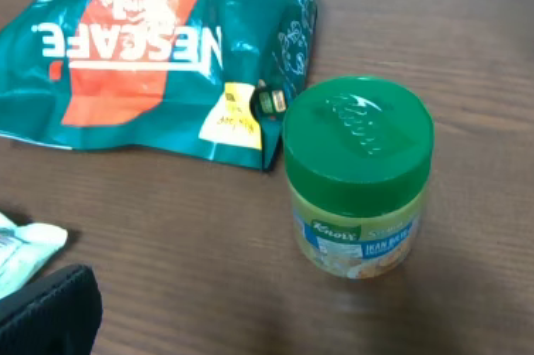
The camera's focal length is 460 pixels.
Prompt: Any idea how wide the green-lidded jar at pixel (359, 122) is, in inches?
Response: about 2.4in

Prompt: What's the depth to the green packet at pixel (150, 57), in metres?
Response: about 0.291m

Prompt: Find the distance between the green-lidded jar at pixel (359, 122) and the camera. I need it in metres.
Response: about 0.200m

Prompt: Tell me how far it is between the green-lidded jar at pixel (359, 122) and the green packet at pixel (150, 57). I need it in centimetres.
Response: about 16.0cm

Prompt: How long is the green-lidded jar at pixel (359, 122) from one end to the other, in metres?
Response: about 0.099m

